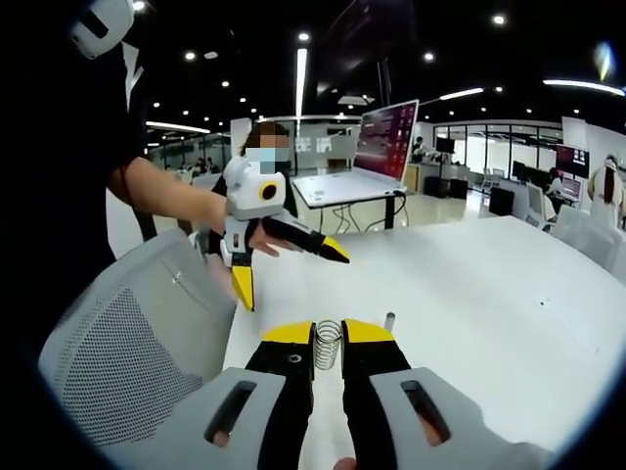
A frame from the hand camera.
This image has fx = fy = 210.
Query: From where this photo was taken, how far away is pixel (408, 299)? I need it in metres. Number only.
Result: 0.340
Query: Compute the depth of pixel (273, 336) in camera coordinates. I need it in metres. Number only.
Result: 0.087
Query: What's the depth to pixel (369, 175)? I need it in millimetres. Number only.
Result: 662
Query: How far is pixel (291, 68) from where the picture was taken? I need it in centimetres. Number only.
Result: 311.1
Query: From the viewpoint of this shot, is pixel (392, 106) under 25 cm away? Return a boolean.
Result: false
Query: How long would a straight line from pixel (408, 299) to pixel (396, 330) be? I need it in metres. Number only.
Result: 0.084
